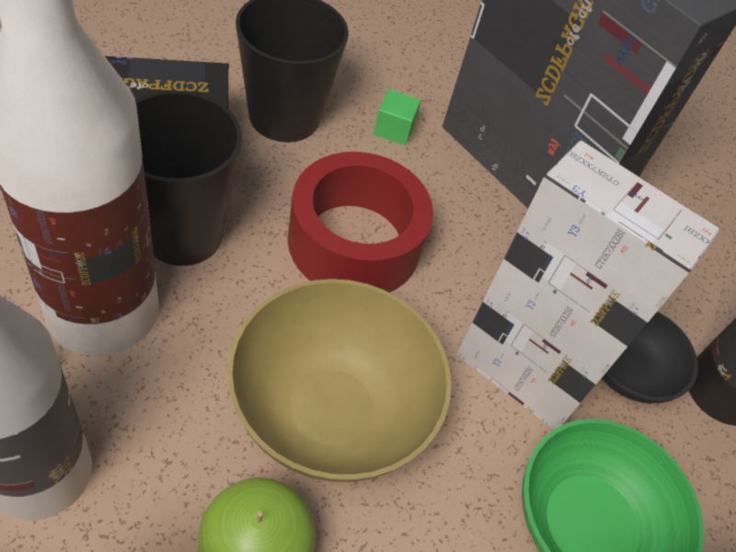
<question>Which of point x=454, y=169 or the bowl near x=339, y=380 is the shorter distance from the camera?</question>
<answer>the bowl near x=339, y=380</answer>
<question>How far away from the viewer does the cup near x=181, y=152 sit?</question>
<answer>approx. 564 millimetres</answer>
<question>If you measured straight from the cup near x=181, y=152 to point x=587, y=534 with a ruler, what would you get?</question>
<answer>approx. 384 millimetres</answer>
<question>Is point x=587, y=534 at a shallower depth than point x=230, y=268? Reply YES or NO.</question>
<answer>YES</answer>
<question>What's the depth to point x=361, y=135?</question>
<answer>approx. 684 millimetres</answer>
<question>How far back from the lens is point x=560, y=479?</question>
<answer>approx. 515 millimetres</answer>
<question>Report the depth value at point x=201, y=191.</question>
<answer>approx. 499 millimetres</answer>
